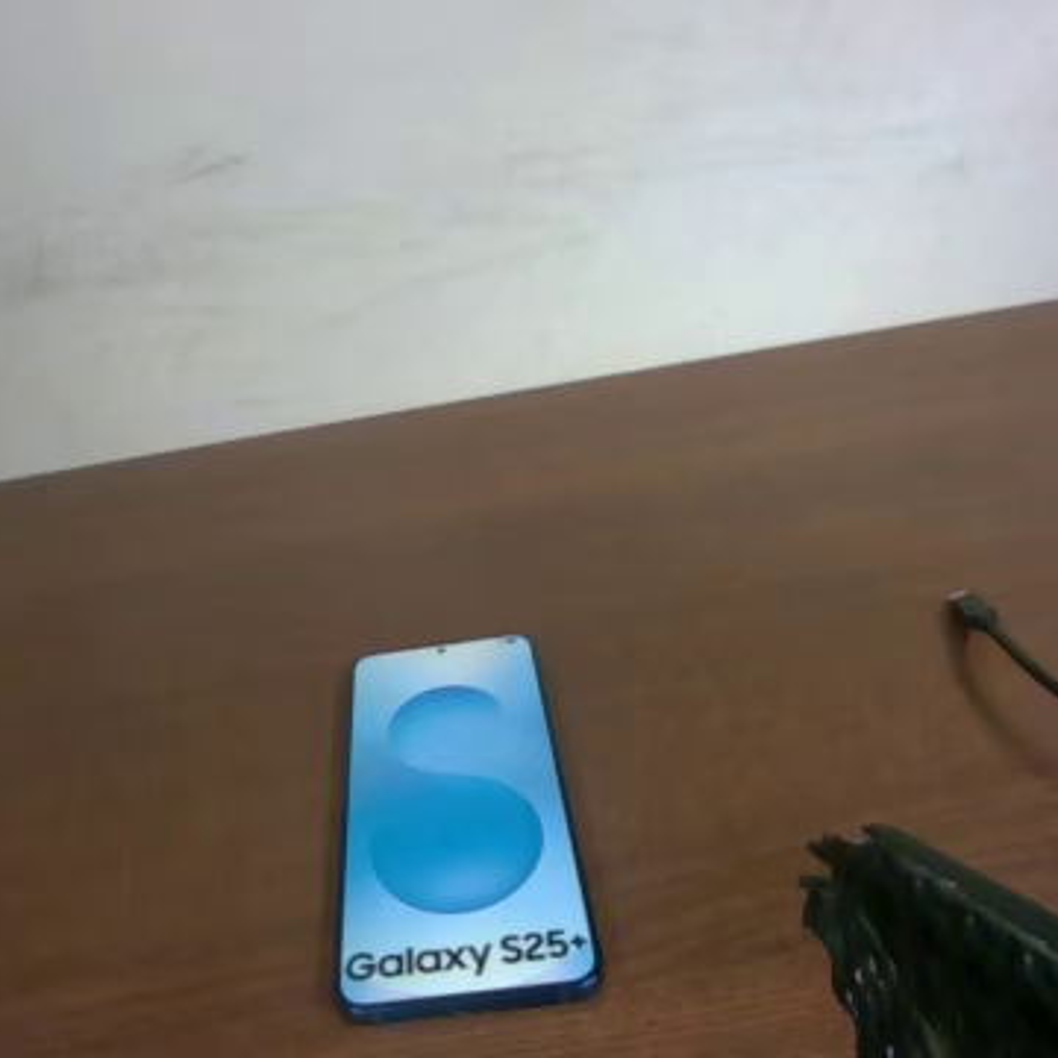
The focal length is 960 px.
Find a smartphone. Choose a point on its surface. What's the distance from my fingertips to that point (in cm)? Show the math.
Where the fingertips would meet: at (391, 869), depth ≈ 9.5 cm
Smartphone: at (468, 924), depth ≈ 28.0 cm
Ahead = object depth − fingertip depth = 28.0 − 9.5 = 18.5 cm
Right of the fingertips ≈ 2.1 cm
Down from the fingertips ≈ 8.2 cm
Total distance = √(ahead² + right² + down²) = √(18.5² + 2.1² + 8.2²) = 20.3 cm
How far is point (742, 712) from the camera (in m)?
0.345
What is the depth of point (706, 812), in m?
0.309
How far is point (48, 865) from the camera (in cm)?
33.1
